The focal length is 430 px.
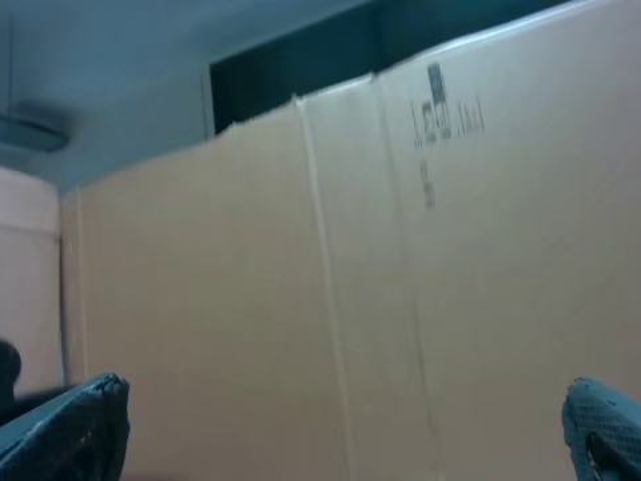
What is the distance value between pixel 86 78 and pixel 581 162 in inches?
95.16

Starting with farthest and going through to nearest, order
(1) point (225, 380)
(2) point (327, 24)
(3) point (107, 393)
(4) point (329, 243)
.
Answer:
1. (2) point (327, 24)
2. (1) point (225, 380)
3. (4) point (329, 243)
4. (3) point (107, 393)

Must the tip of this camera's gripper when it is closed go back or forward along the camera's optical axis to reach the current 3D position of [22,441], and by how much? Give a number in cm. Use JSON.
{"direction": "back", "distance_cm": 2.5}

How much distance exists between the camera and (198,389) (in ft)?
2.737

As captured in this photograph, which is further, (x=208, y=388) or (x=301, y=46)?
(x=301, y=46)

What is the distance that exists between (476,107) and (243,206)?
44.0 centimetres

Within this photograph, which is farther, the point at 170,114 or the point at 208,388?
the point at 170,114

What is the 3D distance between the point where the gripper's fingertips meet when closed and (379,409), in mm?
622

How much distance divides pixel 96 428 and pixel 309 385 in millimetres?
673

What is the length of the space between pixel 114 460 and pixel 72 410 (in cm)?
2.0

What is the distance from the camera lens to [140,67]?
2141 mm

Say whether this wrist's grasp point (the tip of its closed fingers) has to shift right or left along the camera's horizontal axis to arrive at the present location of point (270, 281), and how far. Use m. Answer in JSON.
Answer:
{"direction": "left", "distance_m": 0.095}

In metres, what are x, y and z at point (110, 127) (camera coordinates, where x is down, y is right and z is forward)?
(-0.565, -1.044, 2.245)

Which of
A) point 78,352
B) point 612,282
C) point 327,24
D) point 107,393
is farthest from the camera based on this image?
point 327,24

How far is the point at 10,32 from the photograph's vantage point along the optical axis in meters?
2.200

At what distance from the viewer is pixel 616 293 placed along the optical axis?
1.745 feet

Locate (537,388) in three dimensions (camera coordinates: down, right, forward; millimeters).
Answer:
(202, 297, 567)

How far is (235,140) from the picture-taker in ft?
2.761

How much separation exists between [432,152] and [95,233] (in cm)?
76.1

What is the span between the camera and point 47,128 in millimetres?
2373

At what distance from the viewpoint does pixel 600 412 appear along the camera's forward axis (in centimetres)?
7.7

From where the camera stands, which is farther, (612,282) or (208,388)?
(208,388)

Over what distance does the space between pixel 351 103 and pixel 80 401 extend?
27.80 inches

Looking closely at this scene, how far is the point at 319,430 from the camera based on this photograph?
2.333 ft

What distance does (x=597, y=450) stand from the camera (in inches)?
3.09

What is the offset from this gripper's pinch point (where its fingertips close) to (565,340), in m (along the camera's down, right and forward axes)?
(0.100, 0.322, 0.461)

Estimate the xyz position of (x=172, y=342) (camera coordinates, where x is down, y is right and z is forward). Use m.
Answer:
(0.199, -0.286, 0.872)
